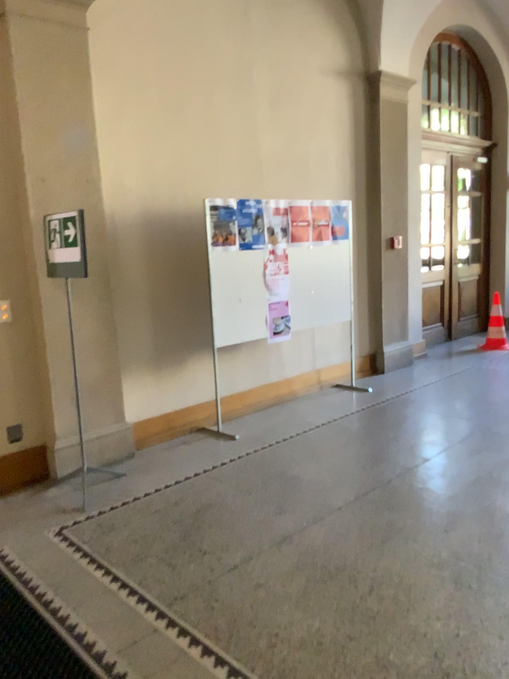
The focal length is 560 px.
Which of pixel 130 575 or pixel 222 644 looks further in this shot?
pixel 130 575

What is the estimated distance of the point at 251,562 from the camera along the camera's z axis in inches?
108

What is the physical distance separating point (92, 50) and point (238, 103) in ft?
4.42

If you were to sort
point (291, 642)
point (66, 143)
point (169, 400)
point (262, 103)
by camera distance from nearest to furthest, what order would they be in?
point (291, 642) < point (66, 143) < point (169, 400) < point (262, 103)

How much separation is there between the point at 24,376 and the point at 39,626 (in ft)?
6.15

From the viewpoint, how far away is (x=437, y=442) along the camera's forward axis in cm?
417

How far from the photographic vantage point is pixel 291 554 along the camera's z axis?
111 inches

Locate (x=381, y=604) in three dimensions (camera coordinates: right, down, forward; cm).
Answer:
(55, 116, 239)

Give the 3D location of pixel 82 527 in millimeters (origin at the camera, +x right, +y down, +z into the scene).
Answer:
(-967, 1106, 3170)

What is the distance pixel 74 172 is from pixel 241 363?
6.86 ft

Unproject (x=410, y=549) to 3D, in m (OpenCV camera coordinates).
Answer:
(0.79, 1.08, 2.80)

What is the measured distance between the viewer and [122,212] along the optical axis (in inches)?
167

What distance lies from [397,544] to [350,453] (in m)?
1.23

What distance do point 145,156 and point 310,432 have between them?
8.29ft

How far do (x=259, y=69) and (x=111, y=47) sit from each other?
56.1 inches

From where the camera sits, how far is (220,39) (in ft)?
15.4

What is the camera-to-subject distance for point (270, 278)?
4914mm

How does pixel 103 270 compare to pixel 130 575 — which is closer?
pixel 130 575

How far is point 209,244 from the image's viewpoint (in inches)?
177

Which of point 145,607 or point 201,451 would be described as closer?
point 145,607

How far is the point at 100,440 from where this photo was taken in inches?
162

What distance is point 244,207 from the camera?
4.70 m

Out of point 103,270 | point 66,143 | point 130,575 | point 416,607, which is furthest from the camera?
point 103,270
